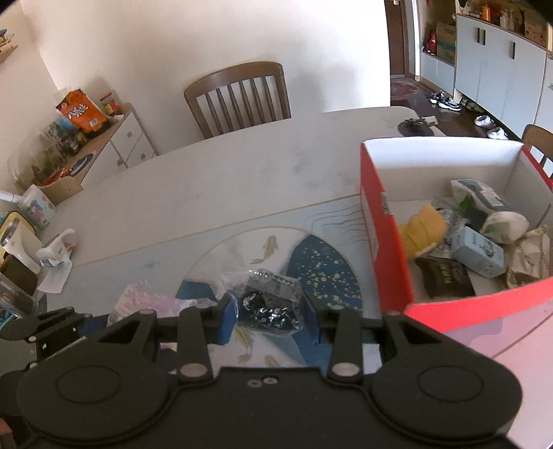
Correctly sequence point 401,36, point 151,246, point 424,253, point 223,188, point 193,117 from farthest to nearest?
point 401,36 → point 193,117 → point 223,188 → point 151,246 → point 424,253

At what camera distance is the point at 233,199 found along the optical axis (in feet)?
1.416

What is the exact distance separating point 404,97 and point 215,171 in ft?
7.978

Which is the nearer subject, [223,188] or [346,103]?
[223,188]

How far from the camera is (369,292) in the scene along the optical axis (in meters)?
0.282

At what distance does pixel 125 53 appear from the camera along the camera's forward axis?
80.4cm

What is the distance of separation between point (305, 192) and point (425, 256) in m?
0.212

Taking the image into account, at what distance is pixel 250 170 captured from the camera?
472 mm

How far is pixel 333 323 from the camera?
9.5 cm

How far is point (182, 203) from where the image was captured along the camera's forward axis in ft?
1.513

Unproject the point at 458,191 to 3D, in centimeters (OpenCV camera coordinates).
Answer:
(25.8, -6.1, 28.2)

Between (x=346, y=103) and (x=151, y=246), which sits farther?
(x=346, y=103)

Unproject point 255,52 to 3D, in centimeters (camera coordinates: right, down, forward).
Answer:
(-6.7, -81.3, 92.8)

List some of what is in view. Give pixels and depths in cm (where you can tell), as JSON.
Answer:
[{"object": "yellow plush toy", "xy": [419, 227], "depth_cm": 25.4}, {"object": "white bottle", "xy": [22, 246]}, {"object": "wooden chair", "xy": [238, 96], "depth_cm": 107.0}, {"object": "printed mat", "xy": [321, 262], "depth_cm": 32.2}]

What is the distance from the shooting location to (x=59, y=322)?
0.155m

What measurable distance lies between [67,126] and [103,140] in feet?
0.976

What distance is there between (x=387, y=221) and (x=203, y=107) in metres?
1.120

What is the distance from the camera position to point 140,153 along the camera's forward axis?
1064 mm
